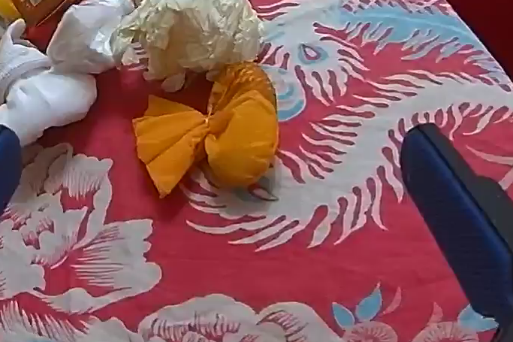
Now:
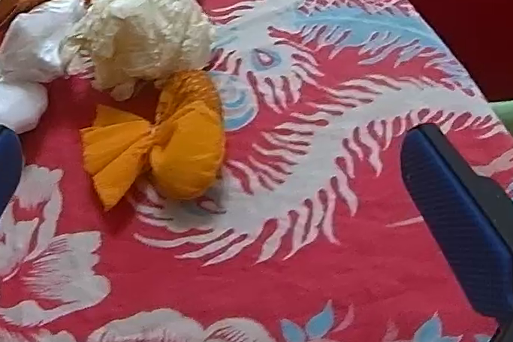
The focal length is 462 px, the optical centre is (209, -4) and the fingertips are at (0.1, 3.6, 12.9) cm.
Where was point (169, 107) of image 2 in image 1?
[223, 98]
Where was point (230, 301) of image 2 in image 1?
[283, 285]
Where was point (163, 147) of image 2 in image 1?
[218, 135]
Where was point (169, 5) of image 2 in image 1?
out of view
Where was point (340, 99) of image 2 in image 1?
[385, 93]
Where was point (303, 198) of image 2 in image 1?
[351, 186]
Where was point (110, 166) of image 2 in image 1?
[165, 154]
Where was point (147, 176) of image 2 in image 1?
[201, 164]
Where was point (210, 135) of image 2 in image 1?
[266, 124]
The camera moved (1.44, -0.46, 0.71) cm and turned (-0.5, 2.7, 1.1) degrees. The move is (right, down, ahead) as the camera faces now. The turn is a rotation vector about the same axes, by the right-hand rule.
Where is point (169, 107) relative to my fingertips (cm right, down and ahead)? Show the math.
Match in image 1: (223, 98)
Lens distortion: small
Without the rotation = (223, 98) rotated by (0.5, -2.7, -1.1) degrees = (203, 94)
Parallax in x = 203 - 169 = 34 px
Pixels from centre = 203 - 209 = -6 px
Depth = (focal length * move right - pixels from centre * move ahead) / parallax = (462 * 1.44 - (-6) * 0.71) / 34 = (665.28 - (-4.26)) / 34 = 669.54 / 34 = 19.7 cm
Right of the camera ≈ -1.7 cm
Down from the camera ≈ 4.9 cm
From the fingertips = (right, down, depth) - fingertips = (-1.7, 4.9, 19.7) - (0.1, 3.6, 12.9) = (-1.8, 1.3, 6.8) cm
Would closing now pinch that exact spot? no
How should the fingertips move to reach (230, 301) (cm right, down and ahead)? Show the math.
Match in image 1: (283, 285)
Lens distortion: too large to triangulate
Depth ≈ 13.9 cm
Right of the camera ≈ 0.8 cm
Down from the camera ≈ 10.9 cm
From the fingertips = (right, down, depth) - fingertips = (0.8, 10.9, 13.9) - (0.1, 3.6, 12.9) = (0.7, 7.3, 1.0) cm
Would closing now pinch that exact spot? no
